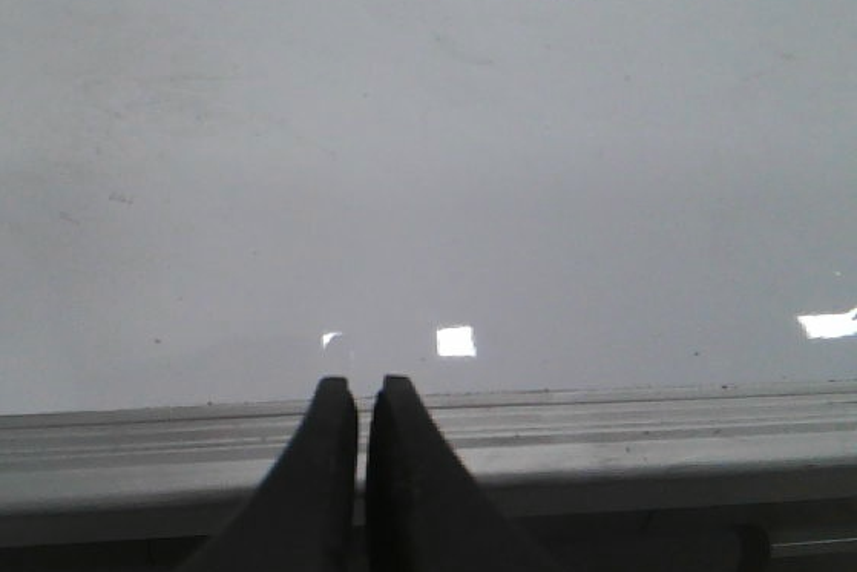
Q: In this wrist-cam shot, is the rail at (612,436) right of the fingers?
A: yes
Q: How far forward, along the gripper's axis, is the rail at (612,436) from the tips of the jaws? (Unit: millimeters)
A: approximately 52 mm
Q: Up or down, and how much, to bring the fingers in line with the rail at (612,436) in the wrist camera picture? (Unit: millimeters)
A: 40 mm down
